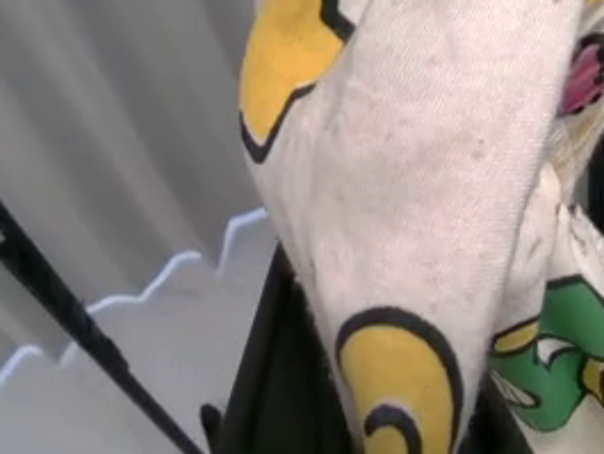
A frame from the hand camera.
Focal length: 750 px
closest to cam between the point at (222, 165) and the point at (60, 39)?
the point at (60, 39)
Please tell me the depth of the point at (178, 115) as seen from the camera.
approximately 1.49 m
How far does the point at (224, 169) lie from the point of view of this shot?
approximately 1.63 m
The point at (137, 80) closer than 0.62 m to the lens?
no
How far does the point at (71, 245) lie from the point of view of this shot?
approximately 1.56 m
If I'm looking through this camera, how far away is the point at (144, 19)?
approximately 1.33 m
